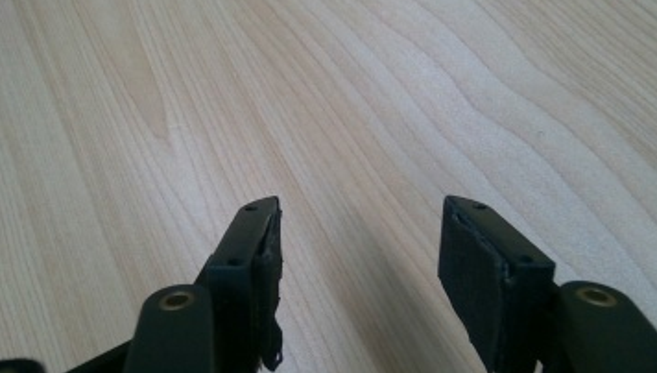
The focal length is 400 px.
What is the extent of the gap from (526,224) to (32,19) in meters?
0.243

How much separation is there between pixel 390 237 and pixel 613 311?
8.0 cm

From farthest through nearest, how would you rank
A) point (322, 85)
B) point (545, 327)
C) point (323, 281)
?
1. point (322, 85)
2. point (323, 281)
3. point (545, 327)

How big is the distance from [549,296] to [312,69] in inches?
4.89

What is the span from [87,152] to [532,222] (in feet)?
0.578

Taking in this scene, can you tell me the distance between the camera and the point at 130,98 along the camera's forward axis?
175 mm

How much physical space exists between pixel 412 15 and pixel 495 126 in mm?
57

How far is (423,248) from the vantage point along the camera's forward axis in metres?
0.135

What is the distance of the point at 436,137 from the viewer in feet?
0.478

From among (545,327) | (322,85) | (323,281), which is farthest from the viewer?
(322,85)

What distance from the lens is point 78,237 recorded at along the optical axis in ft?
0.521

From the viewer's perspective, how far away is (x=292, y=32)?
6.71 inches

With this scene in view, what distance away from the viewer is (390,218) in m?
0.140

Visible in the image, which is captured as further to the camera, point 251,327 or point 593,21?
point 593,21

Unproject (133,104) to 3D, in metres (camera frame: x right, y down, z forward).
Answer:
(-0.084, -0.035, 0.174)

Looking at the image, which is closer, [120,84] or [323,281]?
[323,281]

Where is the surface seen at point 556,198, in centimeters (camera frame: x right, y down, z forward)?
(7.6, 0.4, 13.2)

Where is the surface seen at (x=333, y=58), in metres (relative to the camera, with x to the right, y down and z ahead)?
(0.002, -0.052, 0.163)

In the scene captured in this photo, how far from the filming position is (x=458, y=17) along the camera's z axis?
15.9 centimetres

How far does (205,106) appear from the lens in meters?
0.167

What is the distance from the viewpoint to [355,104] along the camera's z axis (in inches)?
6.12

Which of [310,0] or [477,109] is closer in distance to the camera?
[477,109]
